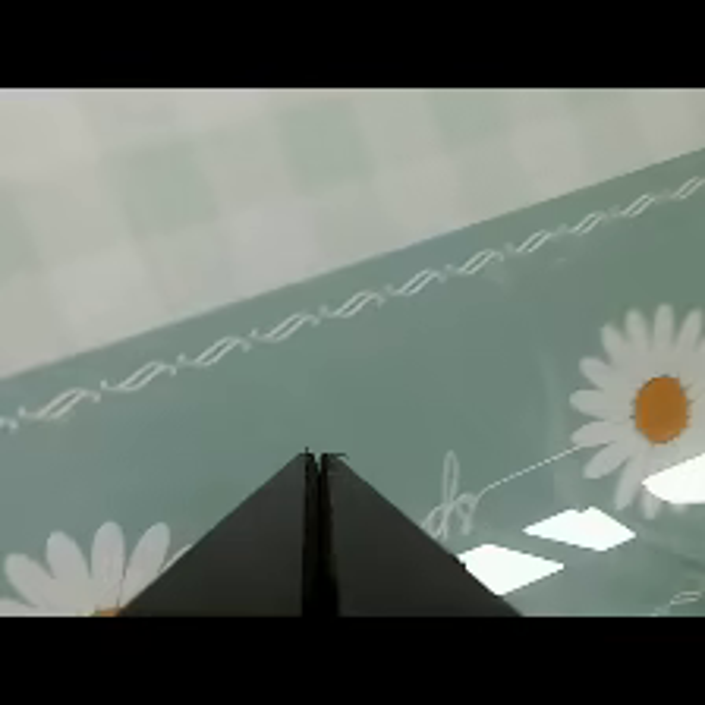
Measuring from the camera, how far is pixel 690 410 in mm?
424

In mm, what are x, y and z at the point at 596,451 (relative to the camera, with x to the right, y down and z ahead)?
(143, 46, 404)

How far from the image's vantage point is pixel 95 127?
313mm

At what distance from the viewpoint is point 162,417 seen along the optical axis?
32.9cm

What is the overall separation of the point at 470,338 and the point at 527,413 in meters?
0.051

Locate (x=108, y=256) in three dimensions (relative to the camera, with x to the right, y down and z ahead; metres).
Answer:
(-0.092, -0.046, 0.318)

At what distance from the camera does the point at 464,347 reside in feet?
1.231

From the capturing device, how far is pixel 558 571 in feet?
1.314

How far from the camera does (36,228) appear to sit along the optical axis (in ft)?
1.010

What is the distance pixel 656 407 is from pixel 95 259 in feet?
0.993

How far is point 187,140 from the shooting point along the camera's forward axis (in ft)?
1.069

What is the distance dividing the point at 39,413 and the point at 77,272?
61mm

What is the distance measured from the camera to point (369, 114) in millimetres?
353

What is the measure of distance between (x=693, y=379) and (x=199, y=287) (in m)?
0.280

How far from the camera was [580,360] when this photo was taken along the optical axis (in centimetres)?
39.8

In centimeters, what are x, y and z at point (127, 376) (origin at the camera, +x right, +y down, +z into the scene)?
(-8.6, 0.5, 32.3)

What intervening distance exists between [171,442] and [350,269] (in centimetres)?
11.4

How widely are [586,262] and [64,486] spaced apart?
0.918 feet
